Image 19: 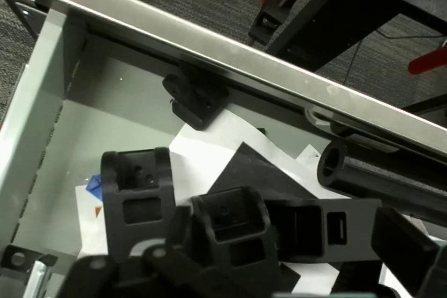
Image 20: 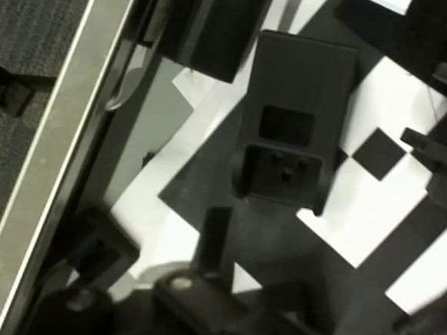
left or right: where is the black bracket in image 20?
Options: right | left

right

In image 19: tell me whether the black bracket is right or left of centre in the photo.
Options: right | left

left

